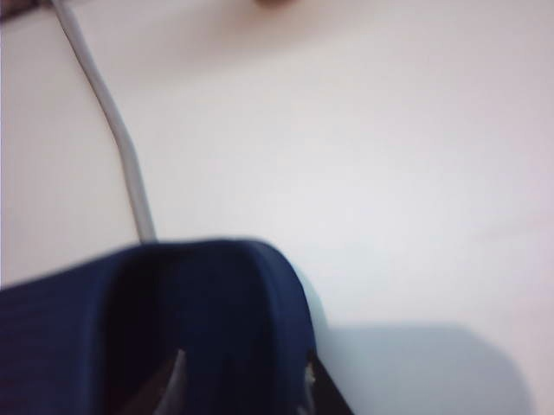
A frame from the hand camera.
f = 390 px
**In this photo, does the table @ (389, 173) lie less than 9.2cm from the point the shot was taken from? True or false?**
false

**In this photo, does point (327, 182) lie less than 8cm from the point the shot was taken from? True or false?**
false

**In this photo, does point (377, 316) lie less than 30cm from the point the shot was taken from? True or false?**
true

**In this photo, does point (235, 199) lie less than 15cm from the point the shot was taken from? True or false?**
false

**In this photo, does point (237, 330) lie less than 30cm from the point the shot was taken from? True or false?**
true

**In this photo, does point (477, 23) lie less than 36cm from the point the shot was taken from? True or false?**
true

